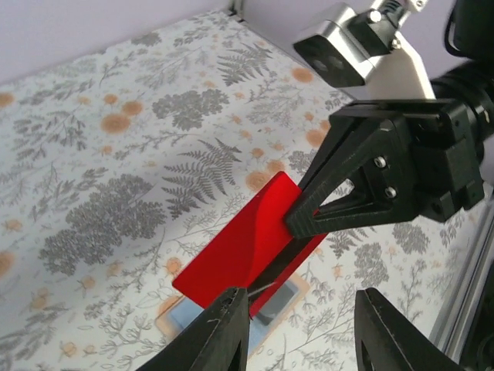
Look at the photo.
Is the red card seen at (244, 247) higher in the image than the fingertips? yes
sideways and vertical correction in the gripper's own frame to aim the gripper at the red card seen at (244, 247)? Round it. 3 cm to the left, 4 cm down
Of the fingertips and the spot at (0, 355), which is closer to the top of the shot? the fingertips
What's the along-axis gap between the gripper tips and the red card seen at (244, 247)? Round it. 8 cm
